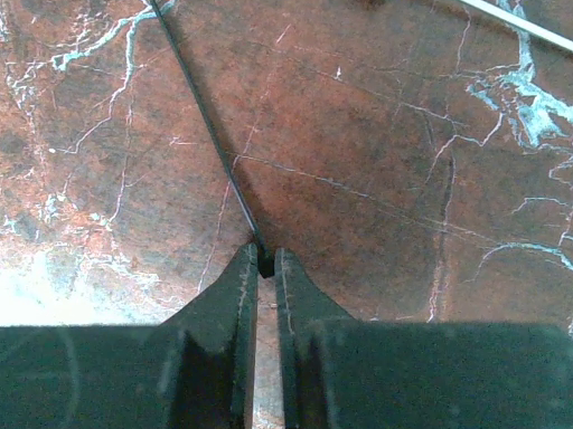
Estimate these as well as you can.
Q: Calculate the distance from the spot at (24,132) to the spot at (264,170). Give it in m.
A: It's about 0.079 metres.
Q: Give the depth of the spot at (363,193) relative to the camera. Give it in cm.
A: The camera is 14.9 centimetres from the spot at (363,193).
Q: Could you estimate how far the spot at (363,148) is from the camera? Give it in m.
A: Roughly 0.145 metres.
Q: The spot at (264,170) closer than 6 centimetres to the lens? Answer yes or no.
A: No.
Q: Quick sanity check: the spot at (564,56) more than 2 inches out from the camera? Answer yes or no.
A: Yes.
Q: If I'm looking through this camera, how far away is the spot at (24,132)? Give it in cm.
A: It's about 13.7 centimetres away.
